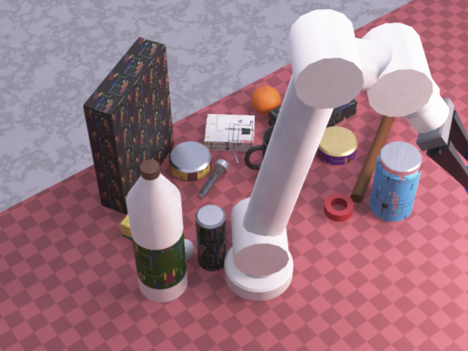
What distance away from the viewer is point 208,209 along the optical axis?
1.518 metres

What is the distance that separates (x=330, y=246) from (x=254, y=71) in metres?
1.611

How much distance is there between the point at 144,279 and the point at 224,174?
0.326 meters

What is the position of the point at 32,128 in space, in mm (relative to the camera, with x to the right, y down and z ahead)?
(-686, -161, 2969)

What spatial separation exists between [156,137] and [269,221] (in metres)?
0.379

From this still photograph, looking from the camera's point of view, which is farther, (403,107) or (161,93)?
(161,93)

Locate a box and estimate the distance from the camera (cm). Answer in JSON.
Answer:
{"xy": [129, 121], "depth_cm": 156.0}

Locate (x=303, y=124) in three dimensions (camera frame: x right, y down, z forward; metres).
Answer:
(0.101, -0.073, 1.258)

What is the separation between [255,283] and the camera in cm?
153.4

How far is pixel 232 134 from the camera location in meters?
1.788

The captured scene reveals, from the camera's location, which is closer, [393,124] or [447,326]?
[447,326]

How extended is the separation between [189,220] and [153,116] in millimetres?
209

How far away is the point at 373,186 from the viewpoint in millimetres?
1643

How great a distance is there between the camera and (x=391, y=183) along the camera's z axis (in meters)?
1.585

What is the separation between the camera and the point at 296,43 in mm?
1199

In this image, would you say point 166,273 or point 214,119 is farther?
point 214,119

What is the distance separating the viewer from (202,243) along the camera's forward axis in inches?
60.40

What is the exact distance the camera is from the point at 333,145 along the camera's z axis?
175.5 cm

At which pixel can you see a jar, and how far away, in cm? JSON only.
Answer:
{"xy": [395, 180], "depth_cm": 157.5}
